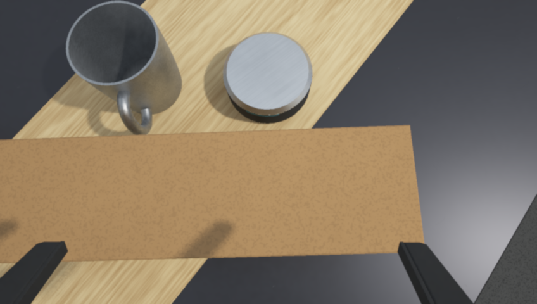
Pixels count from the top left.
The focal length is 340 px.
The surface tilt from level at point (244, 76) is 0 deg.
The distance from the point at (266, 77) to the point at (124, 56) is 149 mm.
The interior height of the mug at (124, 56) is 83 mm.
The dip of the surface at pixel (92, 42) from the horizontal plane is 88 deg.
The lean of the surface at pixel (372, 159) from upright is 90 deg.
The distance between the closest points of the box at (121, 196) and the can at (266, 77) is 48 mm.
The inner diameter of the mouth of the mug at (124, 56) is 71 mm.
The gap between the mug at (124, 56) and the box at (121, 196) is 29 mm.
